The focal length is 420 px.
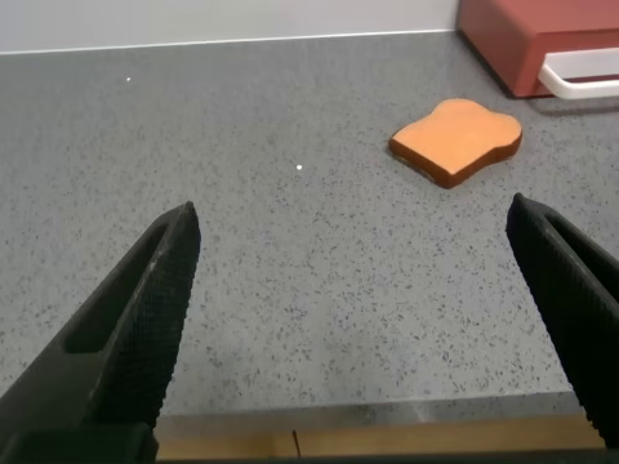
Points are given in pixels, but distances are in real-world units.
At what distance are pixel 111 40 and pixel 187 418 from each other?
602mm

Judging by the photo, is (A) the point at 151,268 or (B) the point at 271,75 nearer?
(A) the point at 151,268

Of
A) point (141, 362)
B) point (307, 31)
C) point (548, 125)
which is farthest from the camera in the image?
point (307, 31)

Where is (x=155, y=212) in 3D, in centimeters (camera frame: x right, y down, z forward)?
(-14.0, -1.8, 38.3)

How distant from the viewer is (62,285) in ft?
1.083

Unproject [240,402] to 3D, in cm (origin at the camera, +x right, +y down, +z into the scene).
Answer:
(-4.2, 10.6, 25.9)

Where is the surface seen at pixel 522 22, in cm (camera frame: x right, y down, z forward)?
(23.7, -23.2, 45.0)

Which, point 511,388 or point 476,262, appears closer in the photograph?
point 511,388

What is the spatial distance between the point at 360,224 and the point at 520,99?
28.6cm

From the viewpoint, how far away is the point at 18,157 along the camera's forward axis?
0.454 metres

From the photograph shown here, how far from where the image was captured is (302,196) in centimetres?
38.7

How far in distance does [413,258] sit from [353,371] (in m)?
0.107

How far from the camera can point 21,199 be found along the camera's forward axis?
0.405 m

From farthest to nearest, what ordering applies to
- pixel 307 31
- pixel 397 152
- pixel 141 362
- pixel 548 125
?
1. pixel 307 31
2. pixel 548 125
3. pixel 397 152
4. pixel 141 362

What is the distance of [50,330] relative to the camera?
304 mm

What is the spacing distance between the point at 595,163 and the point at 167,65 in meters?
0.548

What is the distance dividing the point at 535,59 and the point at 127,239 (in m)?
0.458

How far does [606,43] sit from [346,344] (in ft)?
1.440

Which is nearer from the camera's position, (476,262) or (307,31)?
(476,262)

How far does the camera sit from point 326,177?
1.329ft

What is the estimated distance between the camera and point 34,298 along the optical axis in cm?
32.3

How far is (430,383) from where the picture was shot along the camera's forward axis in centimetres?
26.1

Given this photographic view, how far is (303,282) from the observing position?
0.319m
